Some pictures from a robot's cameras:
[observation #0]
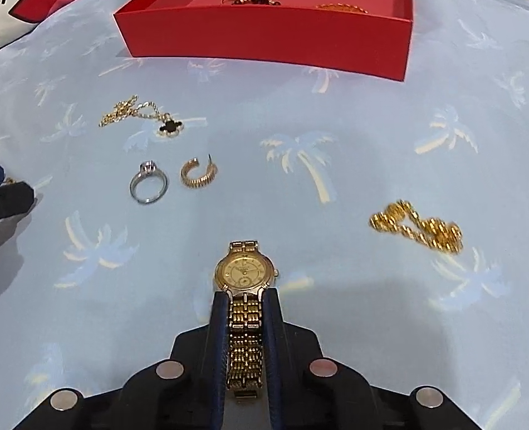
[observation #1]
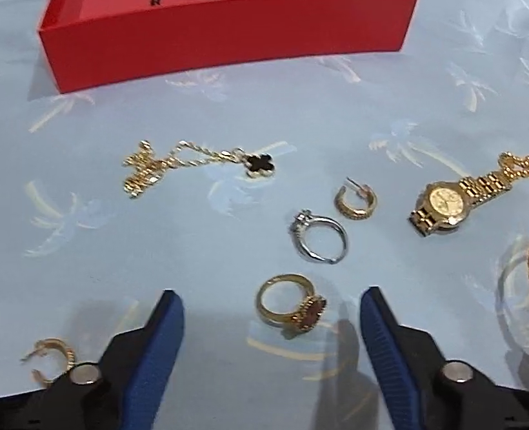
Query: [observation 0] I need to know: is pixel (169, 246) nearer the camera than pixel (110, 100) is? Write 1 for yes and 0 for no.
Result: 1
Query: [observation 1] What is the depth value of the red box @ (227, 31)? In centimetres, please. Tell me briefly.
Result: Roughly 21.6 centimetres.
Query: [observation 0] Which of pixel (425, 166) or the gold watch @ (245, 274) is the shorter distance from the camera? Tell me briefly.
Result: The gold watch @ (245, 274) is closer to the camera.
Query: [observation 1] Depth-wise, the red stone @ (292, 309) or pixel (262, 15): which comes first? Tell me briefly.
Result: the red stone @ (292, 309)
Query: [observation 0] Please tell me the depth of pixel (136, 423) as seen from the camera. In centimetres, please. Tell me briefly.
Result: Maybe 5.9 centimetres.
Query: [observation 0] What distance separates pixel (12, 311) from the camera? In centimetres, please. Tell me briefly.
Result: Estimated at 13.0 centimetres.
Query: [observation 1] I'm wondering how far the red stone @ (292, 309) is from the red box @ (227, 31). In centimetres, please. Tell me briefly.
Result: Estimated: 16.5 centimetres.
